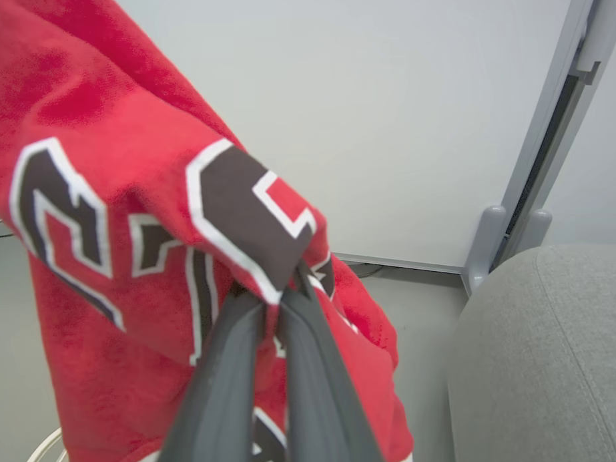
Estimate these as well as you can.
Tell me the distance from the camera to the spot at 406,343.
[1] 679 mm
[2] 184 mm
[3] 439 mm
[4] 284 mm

1

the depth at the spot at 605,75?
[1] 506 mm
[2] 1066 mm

1

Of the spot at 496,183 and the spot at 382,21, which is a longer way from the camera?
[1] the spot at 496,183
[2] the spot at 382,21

1

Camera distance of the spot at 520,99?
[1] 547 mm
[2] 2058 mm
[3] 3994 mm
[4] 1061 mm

1

